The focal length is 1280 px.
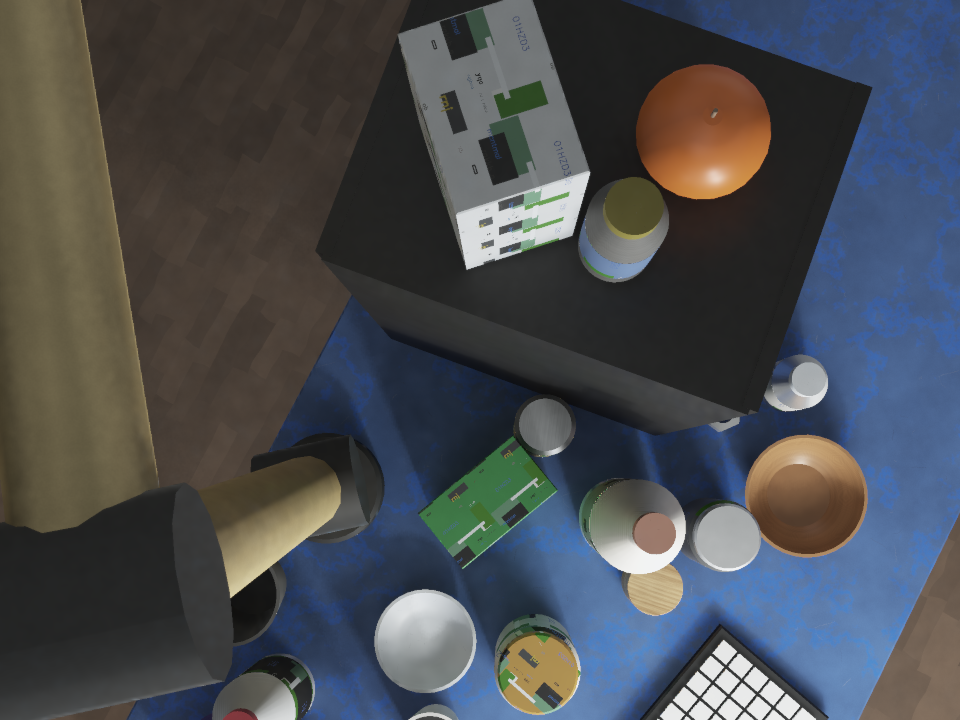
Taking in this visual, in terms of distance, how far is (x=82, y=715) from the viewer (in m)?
2.019

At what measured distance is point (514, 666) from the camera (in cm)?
109.2

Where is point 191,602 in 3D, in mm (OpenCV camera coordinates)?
(-107, 90, 476)

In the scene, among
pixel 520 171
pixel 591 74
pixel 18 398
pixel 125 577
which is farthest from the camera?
pixel 591 74

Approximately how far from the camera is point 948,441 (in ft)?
4.009

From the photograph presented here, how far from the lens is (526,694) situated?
3.576 feet

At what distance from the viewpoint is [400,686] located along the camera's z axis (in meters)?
1.187

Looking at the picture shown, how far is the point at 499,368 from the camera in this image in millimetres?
1107

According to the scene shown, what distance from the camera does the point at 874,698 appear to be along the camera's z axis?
1.996m

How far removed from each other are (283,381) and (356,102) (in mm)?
471

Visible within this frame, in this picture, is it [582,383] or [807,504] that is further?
[807,504]

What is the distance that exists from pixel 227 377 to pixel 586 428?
974 mm

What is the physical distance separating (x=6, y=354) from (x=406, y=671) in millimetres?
762

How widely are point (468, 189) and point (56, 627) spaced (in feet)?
0.886

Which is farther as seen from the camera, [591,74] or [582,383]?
[582,383]

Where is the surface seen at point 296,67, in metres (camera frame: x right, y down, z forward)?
(-0.301, -0.480, 2.101)

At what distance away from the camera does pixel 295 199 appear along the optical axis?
208.2cm
